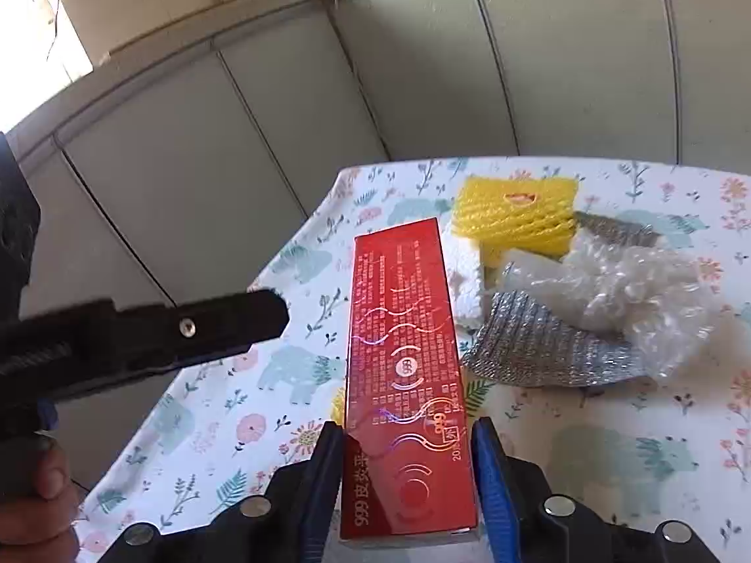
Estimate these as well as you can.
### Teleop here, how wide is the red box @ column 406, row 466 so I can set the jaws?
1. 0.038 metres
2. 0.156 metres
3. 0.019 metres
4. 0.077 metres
1.

